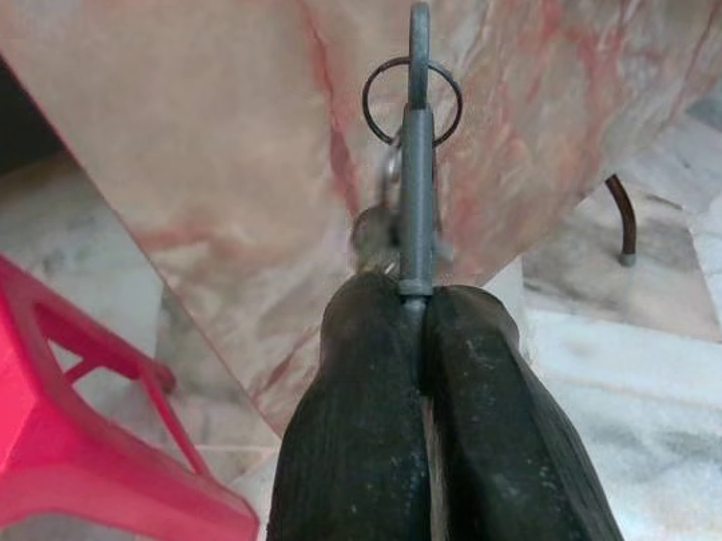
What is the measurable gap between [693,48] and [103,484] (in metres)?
0.86

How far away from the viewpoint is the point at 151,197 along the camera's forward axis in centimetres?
28.6

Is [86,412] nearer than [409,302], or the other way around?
[409,302]

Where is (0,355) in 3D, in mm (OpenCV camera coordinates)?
(-304, 72, 461)

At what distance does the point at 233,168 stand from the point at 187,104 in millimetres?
51

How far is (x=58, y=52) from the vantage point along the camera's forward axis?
218mm

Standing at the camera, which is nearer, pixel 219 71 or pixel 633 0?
pixel 219 71

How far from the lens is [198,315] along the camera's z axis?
1.193 feet

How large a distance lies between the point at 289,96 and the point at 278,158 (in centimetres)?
3.9

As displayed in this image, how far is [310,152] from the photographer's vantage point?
0.35 m

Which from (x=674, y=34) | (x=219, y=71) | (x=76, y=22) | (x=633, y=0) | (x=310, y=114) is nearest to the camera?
(x=76, y=22)

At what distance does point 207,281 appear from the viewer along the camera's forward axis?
350 mm

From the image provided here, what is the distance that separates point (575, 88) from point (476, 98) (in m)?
0.17

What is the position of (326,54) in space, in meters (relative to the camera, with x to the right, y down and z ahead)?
(-0.019, -0.123, 0.308)

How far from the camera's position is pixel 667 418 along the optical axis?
0.80m

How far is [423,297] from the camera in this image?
9.2 cm

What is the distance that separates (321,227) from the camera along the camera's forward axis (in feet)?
1.31

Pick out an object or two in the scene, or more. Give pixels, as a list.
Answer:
- keys (395, 178)
